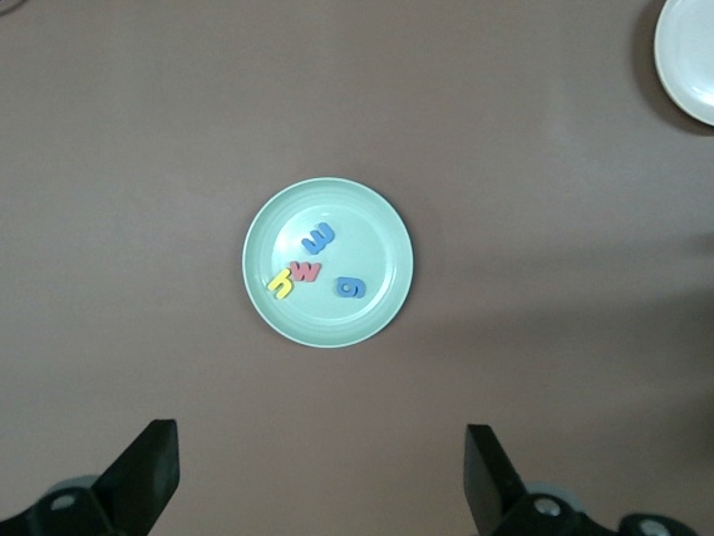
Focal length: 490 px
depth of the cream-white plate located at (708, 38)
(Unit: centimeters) 57.5 centimeters
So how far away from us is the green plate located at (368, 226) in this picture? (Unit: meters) 0.585 meters
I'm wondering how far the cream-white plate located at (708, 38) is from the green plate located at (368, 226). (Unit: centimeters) 46.3 centimeters
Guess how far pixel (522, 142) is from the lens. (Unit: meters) 0.586 meters
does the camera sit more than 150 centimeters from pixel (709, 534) No
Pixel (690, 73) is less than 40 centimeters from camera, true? No
